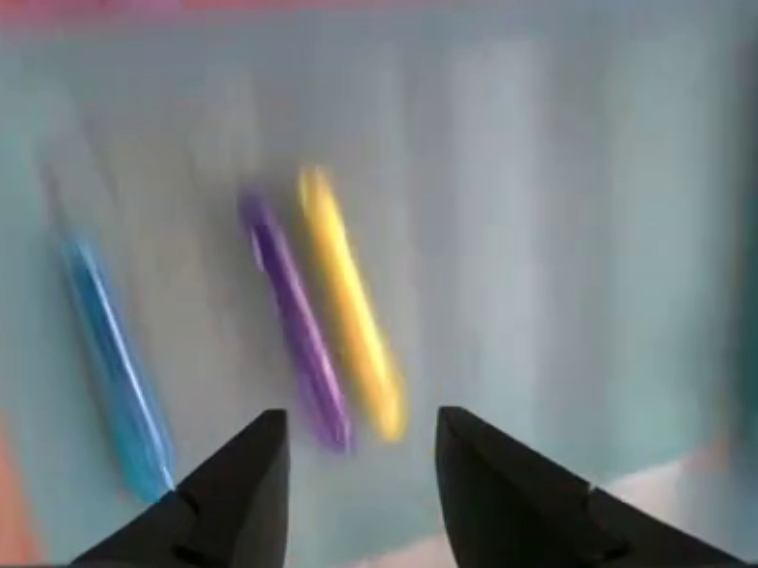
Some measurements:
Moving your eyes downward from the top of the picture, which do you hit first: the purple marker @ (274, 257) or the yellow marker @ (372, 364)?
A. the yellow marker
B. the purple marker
B.
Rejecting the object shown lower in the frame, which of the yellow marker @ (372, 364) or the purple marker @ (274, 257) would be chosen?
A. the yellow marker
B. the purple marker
B.
